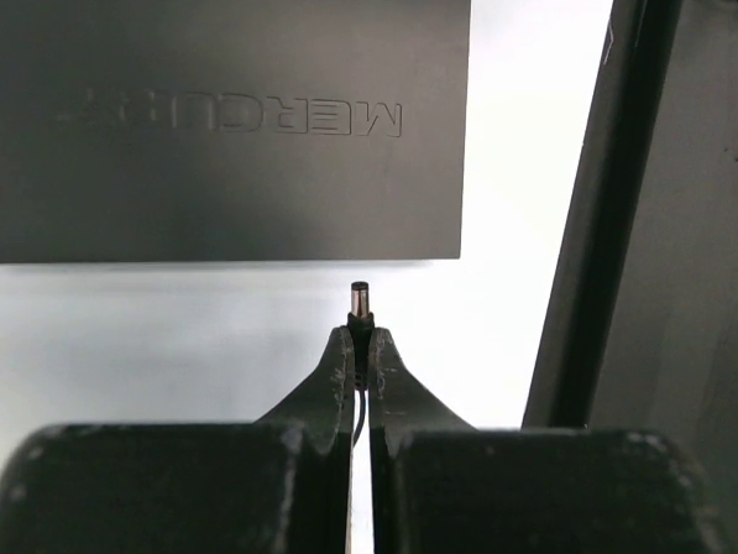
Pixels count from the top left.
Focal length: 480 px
Query: Need depth of the spot at pixel (378, 16) from the camera. Answer in a sentence.
Result: The camera is 16.0cm from the spot at pixel (378, 16).
Query: I need the actual distance from the spot at pixel (676, 207) to the spot at pixel (628, 298), not the on-screen one. Answer in a sentence.
Result: The distance is about 4.8cm.
Query: Report the depth value at the spot at pixel (409, 207). Tell me briefly.
Result: 17.3cm, roughly.
Query: Give me the range from the camera to the spot at pixel (628, 298). Tell me briefly.
Result: About 22.5cm from the camera.
Query: Which is nearer to the camera, would you say: the spot at pixel (73, 212) or the spot at pixel (241, 402)? Answer in a sentence.
Result: The spot at pixel (73, 212) is in front.
